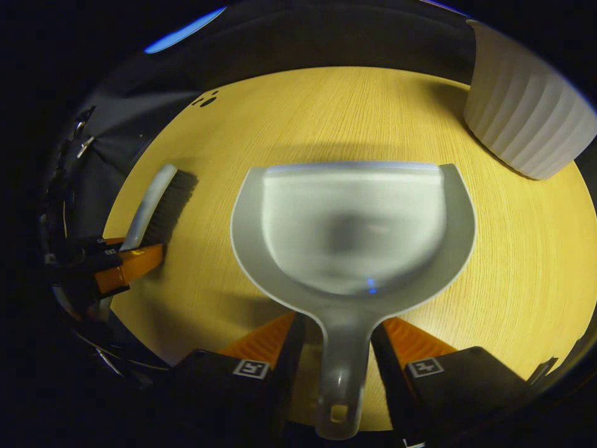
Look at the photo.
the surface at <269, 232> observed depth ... 16 cm
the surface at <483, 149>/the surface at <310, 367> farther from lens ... The surface at <483, 149>
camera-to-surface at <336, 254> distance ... 14 cm
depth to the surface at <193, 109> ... 39 cm
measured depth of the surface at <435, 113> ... 19 cm
